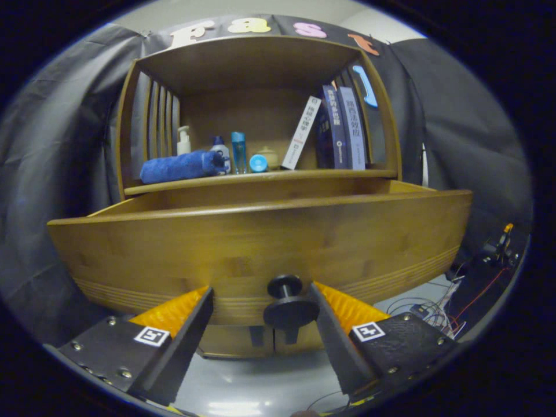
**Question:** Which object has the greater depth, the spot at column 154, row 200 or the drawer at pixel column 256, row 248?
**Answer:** The spot at column 154, row 200.

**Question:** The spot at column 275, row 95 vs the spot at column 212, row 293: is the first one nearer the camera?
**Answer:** No

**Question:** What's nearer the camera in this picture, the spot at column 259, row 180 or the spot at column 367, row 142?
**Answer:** Looks like the spot at column 259, row 180.

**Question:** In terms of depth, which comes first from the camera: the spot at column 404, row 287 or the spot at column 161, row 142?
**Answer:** Pretty sure it's the spot at column 404, row 287.

